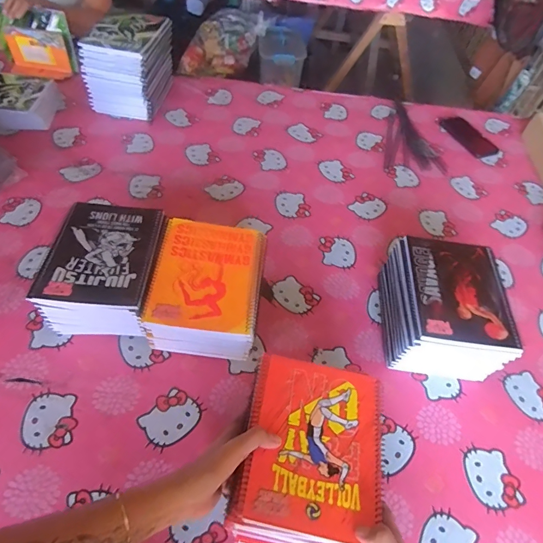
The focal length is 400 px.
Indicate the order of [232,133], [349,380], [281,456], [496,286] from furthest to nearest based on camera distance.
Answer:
[232,133] → [496,286] → [349,380] → [281,456]

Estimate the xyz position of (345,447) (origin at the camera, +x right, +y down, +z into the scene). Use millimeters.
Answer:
(87, 207, 471)

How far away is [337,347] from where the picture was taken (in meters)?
0.69

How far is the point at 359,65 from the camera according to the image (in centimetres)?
254.0

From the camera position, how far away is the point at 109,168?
0.92m

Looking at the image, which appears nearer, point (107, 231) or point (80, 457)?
point (80, 457)

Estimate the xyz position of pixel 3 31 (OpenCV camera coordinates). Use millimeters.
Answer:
(-720, -643, 1077)

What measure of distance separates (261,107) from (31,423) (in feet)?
3.12

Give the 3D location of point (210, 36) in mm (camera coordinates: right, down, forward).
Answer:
(-330, -1251, 2191)

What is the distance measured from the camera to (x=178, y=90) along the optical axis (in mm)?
1141

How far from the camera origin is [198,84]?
118.2cm

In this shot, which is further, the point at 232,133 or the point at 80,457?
the point at 232,133

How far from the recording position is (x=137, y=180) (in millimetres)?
898

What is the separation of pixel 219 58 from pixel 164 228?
6.174 feet

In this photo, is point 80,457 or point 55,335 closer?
point 80,457

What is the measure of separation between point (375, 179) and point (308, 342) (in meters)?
0.48

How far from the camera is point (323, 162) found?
3.319 feet

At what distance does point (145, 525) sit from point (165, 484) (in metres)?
0.04

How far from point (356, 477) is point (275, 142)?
82.7 centimetres

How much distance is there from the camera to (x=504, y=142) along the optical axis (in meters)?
1.14

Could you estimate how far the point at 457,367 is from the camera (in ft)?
2.21

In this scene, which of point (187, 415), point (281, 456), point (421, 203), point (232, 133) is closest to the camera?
point (281, 456)

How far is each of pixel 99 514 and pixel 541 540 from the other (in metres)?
0.56
